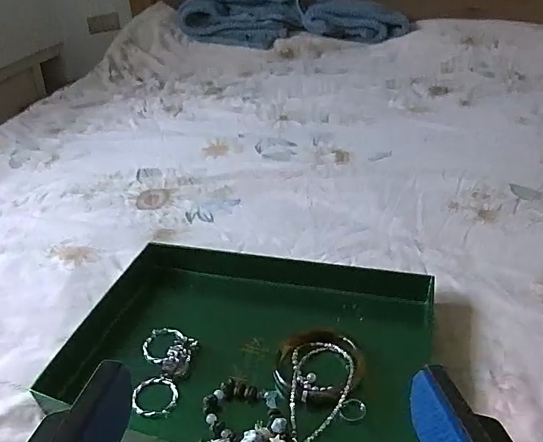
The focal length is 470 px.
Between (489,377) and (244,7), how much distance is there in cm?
139.1

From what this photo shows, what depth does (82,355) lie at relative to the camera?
38.6 cm

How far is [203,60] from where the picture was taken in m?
1.397

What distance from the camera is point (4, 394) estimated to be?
1.166 feet

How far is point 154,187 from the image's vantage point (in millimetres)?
691

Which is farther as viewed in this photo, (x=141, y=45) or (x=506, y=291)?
(x=141, y=45)

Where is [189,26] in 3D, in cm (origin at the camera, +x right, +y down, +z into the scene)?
(-26.9, -64.4, 143.5)

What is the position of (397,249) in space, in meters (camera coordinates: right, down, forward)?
(0.138, 0.031, 0.496)

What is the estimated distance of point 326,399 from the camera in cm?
33.3

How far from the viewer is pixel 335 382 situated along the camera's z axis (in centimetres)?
35.3

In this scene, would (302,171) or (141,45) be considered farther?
(141,45)

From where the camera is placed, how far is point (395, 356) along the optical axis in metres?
0.373

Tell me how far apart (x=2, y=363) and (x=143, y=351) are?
151mm

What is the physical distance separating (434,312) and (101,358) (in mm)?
309

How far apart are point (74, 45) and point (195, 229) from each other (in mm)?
1883

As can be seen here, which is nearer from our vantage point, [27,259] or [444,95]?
[27,259]

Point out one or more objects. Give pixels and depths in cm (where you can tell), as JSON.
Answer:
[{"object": "chain", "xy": [322, 393]}, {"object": "green tray", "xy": [262, 269], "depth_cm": 46.4}, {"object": "bead bracelet", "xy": [242, 421]}, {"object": "flowery bedspread", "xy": [337, 151], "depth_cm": 74.2}]

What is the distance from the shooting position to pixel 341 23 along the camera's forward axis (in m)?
1.367
